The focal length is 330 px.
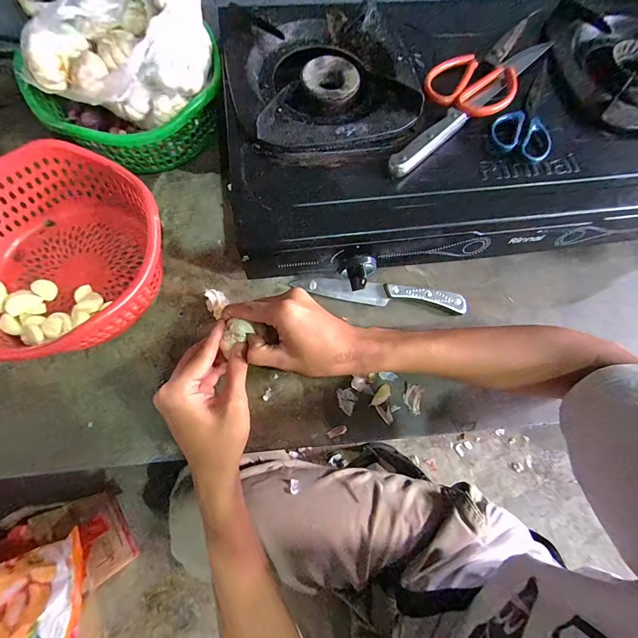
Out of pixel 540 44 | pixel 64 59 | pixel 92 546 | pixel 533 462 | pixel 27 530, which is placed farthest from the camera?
pixel 533 462

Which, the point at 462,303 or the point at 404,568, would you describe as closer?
the point at 462,303

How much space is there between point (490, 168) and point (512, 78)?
0.11m

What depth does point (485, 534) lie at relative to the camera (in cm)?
43.9

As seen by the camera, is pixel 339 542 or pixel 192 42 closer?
pixel 192 42

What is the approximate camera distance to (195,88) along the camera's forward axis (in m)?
0.37

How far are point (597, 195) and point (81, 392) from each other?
604mm

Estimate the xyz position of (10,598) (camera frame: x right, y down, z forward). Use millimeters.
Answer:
(-549, 497, 581)

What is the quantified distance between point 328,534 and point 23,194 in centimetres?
54.2

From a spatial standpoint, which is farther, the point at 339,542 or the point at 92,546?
the point at 92,546

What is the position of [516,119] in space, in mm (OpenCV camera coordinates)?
(220, -221, 363)

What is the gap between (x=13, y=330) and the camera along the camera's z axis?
0.35m

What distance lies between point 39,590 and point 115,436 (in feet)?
1.81

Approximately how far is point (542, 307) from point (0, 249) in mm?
653

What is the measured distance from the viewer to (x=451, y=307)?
38.7cm

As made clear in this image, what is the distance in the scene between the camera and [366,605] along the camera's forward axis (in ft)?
1.38

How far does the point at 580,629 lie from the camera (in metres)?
0.21

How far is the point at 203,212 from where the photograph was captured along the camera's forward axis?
42.6cm

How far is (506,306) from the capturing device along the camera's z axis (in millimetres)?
411

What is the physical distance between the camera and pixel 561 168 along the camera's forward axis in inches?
14.40

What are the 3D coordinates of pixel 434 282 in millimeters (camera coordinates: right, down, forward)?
(146, -46, 411)

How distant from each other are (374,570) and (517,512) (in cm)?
87.8

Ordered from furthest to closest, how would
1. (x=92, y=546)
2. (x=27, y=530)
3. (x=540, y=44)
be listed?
(x=92, y=546) > (x=27, y=530) > (x=540, y=44)
